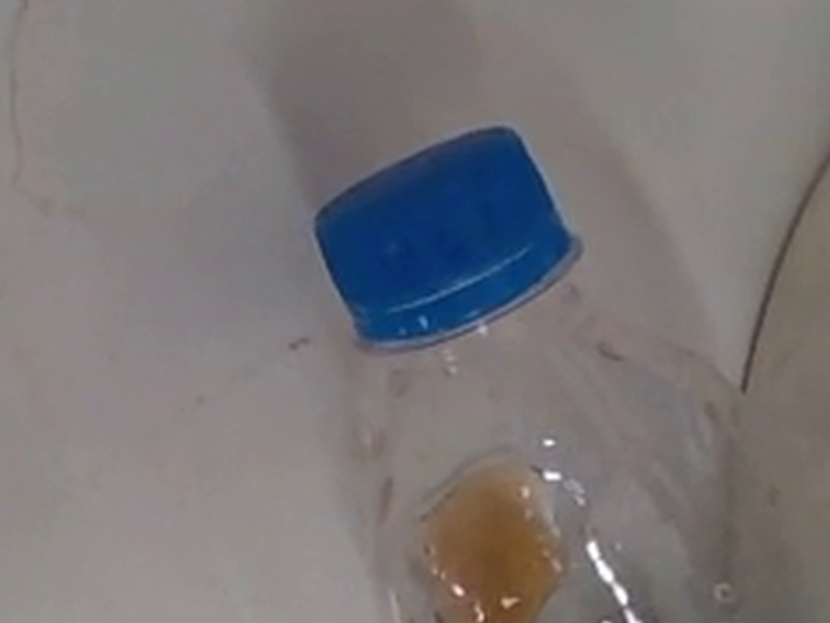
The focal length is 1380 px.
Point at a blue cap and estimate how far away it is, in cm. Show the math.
Position in the image: (439, 243)
Opposite edges: (341, 291), (545, 189)
Apparent span = √((545 - 341)² + (291 - 189)²) = 228 px
True span ≈ 2.9 cm
Depth = focal length × true span / apparent span = 1380 × 2.9 / 228 = 17.6 cm
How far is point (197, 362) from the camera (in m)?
0.199
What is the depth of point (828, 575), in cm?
23.9
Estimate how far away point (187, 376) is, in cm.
19.8
